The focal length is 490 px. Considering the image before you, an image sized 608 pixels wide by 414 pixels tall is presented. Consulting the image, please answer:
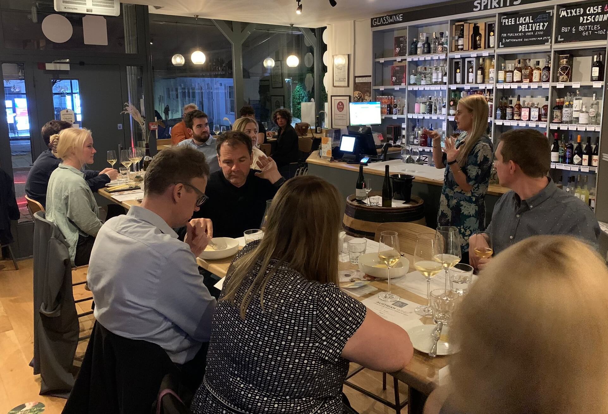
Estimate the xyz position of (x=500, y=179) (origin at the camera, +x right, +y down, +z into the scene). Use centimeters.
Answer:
(101, -14, 253)

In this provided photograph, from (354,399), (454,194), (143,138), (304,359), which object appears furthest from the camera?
(143,138)

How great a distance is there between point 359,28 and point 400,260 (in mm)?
6998

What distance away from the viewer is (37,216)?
2.78m

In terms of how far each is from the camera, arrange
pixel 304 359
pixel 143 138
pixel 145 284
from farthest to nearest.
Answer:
pixel 143 138 > pixel 145 284 > pixel 304 359

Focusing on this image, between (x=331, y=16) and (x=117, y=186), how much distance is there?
5089mm

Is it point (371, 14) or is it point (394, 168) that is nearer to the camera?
point (394, 168)

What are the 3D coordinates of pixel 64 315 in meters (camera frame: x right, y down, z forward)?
(-1.40, 0.64, 2.88)

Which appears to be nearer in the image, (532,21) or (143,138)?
(532,21)

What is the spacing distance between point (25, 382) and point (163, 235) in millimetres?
2242

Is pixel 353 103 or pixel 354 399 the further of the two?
pixel 353 103

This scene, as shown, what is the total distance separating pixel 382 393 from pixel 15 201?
4.51 metres

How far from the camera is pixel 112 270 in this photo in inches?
66.7

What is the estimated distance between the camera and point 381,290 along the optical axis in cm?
207

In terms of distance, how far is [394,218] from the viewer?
12.6 feet

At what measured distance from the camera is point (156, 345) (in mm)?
1557

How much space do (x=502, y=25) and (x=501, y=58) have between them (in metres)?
0.40

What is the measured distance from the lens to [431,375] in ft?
4.69

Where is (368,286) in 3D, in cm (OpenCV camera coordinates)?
(28, 34, 211)

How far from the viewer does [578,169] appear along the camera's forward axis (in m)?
5.47

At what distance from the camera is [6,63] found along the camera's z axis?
5633mm

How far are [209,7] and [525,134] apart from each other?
6115 millimetres

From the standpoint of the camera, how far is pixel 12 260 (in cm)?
563
